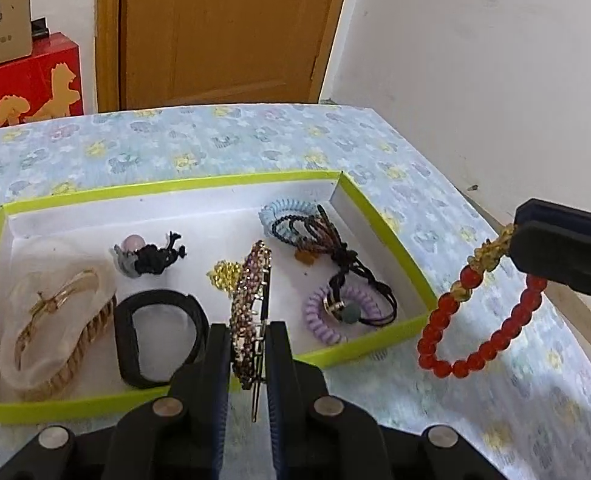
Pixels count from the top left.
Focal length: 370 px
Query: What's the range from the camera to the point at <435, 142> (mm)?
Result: 1304mm
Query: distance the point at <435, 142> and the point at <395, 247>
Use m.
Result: 1.185m
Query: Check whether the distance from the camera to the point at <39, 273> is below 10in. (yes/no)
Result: Yes
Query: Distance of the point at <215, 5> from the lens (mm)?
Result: 890mm
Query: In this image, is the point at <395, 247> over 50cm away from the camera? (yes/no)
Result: No
